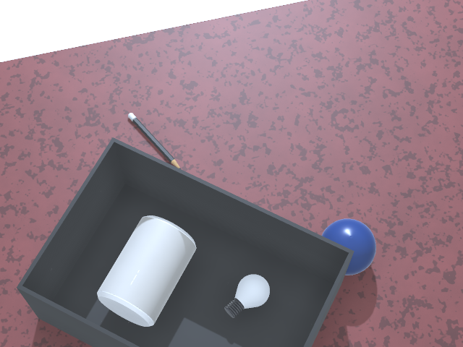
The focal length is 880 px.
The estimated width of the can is 7 cm.
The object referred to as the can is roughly 12 cm long.
